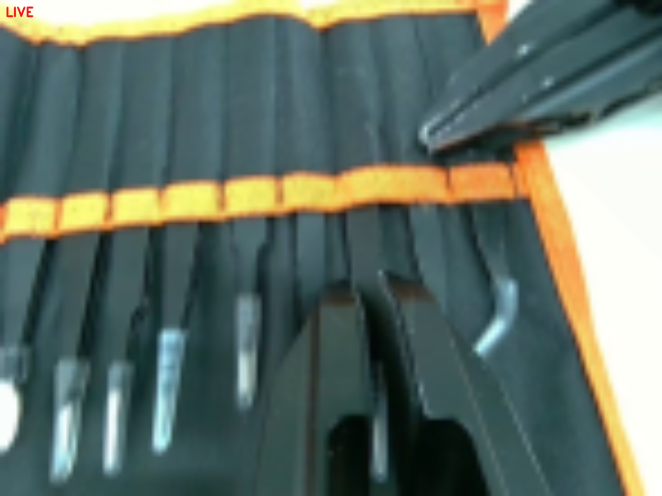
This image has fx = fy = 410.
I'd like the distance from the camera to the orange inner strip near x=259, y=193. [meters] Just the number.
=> 0.106
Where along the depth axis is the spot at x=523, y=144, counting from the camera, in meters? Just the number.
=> 0.117
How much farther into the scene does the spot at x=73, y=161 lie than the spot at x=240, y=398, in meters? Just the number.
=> 0.021
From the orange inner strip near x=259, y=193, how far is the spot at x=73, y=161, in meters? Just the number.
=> 0.057
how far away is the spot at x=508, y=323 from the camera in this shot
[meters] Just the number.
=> 0.099
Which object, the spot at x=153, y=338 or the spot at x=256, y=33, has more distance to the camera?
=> spot at x=256, y=33
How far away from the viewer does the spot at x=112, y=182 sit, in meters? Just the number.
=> 0.111
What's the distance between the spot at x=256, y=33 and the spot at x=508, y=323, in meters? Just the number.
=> 0.113
